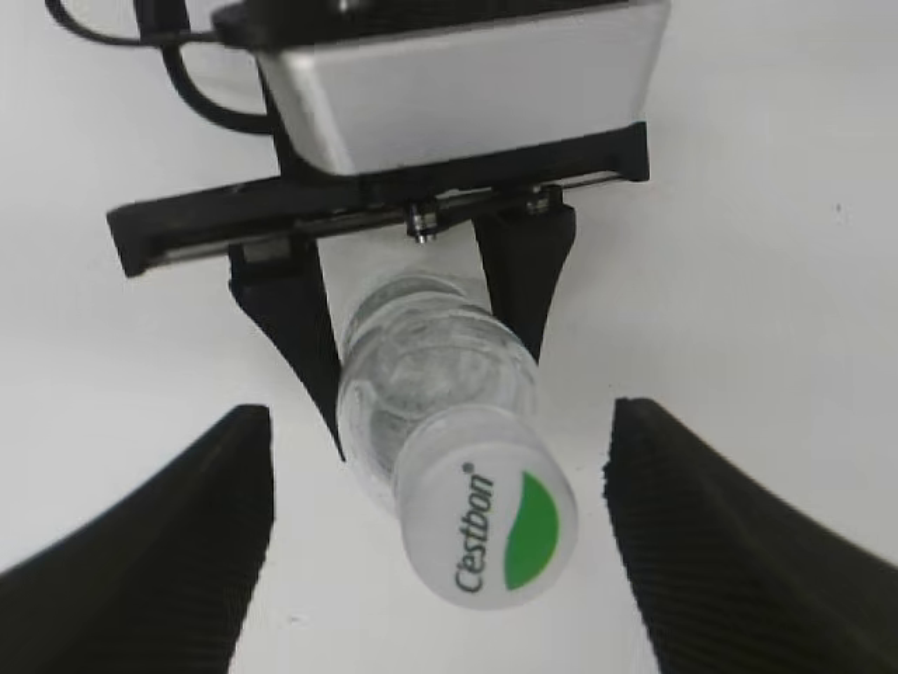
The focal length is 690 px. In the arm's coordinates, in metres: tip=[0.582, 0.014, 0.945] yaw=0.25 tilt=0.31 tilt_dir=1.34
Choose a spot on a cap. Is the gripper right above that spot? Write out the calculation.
Cap: at (494, 524)
Going straight down, the gripper lands at: (445, 455)
Offset right in the picture ≈ 0.008 m
Offset up in the picture ≈ -0.012 m
Picture right, in the arm's axes = (cos(yaw), sin(yaw)) = (cos(0.25), sin(0.25)) = (0.969, 0.247)
Picture up, in the arm's axes = (-sin(yaw), cos(yaw)) = (-0.247, 0.969)
Move = offset right × picture right + offset up × picture up = 0.008 × (0.969, 0.247) + (-0.012) × (-0.247, 0.969) = (0.011, -0.010) m
Target = tip + move = (0.582, 0.014) + (0.011, -0.010) = (0.593, 0.004) m
Length of the move = √(0.011² + (-0.010)²) = 0.015 m
Lined up (within 0.02 m)? 0.015 < 0.02, so yes
